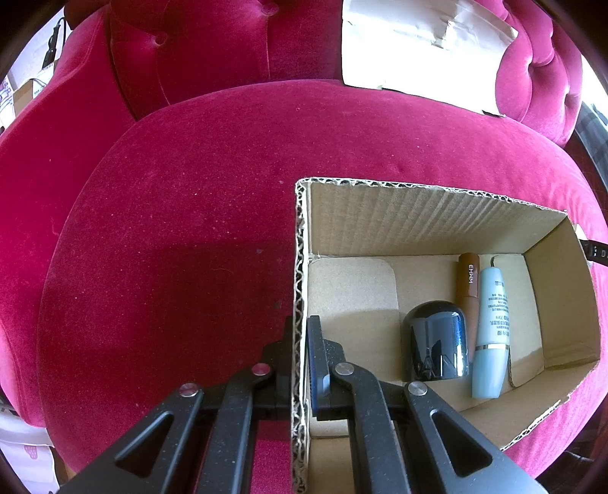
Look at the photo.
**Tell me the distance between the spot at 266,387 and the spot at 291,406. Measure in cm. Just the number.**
1.4

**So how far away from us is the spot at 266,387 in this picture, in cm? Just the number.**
7.1

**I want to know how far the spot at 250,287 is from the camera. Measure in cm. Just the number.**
14.0

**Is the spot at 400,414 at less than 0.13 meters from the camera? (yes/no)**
yes

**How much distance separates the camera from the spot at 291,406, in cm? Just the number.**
6.0

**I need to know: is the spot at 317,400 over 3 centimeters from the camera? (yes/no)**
yes

